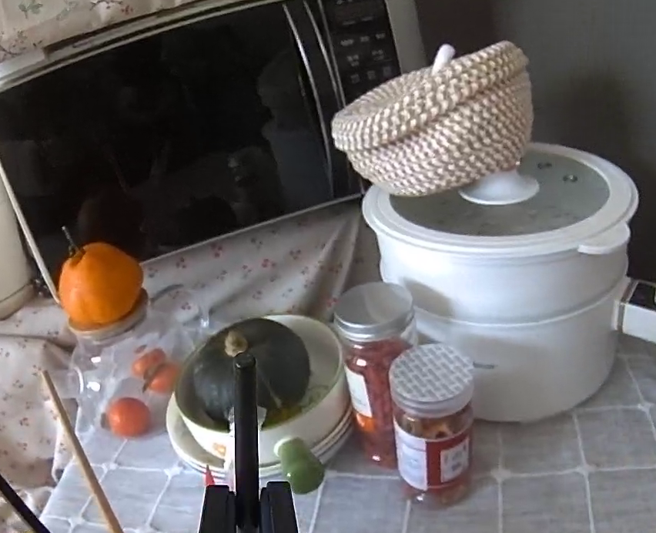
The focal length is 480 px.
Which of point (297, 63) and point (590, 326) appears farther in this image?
point (297, 63)

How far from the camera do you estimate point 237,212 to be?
0.640 m

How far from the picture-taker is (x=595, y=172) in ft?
1.528

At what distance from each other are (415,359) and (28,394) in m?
0.494

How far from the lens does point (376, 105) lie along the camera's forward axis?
0.446 metres

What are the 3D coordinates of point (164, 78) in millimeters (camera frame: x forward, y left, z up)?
(545, 163, 199)

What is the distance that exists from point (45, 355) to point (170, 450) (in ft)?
0.745

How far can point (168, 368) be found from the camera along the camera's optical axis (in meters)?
0.567

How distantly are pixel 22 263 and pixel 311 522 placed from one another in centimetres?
50.5

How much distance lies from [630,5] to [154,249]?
0.588m

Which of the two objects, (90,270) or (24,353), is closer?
(90,270)

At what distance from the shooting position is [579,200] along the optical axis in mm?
425

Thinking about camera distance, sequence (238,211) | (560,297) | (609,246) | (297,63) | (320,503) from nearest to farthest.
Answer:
(609,246) < (560,297) < (320,503) < (297,63) < (238,211)

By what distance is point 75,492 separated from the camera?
47.0cm

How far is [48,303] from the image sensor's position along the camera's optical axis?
64.6 cm

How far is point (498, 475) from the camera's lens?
0.420 m

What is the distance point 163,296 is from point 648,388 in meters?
0.493

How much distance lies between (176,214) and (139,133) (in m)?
0.103

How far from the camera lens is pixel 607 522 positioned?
0.356m

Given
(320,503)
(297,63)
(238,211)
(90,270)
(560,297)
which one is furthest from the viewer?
(238,211)

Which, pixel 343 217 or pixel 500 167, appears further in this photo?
pixel 343 217

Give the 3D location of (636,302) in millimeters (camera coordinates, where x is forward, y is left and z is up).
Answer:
(412, -255, -21)

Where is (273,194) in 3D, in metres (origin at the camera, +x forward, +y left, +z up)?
(0.646, 0.061, 0.084)
